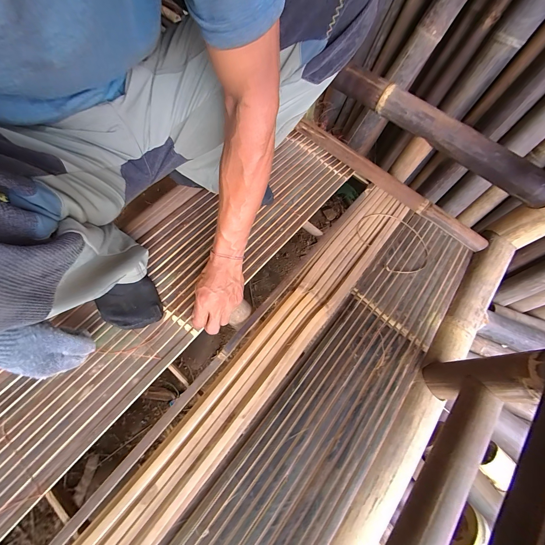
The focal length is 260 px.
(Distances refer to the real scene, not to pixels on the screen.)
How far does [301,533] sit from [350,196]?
3.107 feet

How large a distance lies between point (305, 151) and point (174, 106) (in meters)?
0.386

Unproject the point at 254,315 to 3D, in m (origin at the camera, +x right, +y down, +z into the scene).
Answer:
(-0.034, 0.082, 0.481)

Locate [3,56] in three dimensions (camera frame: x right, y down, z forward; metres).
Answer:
(-0.177, -0.142, 0.168)

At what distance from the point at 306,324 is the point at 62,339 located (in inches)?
14.87

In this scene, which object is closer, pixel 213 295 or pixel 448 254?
pixel 213 295

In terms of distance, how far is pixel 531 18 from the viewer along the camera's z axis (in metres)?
0.569

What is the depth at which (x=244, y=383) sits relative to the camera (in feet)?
1.379

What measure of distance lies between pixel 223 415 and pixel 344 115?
3.703 ft

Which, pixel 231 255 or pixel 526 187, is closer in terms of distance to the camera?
pixel 231 255

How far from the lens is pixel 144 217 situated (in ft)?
1.801

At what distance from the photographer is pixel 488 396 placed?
33.2 cm

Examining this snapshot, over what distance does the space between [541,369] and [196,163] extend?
23.38 inches

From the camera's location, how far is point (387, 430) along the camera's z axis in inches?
16.40

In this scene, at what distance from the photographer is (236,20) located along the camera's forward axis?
212 millimetres

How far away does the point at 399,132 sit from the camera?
0.903 meters

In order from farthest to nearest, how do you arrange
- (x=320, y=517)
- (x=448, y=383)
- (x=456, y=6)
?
1. (x=456, y=6)
2. (x=448, y=383)
3. (x=320, y=517)

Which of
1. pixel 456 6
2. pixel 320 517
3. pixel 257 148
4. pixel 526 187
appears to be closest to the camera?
pixel 257 148

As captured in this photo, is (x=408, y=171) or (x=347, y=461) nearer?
(x=347, y=461)

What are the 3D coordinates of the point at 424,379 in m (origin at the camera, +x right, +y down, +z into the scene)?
(0.267, 0.187, 0.450)

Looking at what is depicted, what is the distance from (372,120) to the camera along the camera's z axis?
35.76 inches

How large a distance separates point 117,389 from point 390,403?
0.456 m

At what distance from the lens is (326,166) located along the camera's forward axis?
2.178 feet
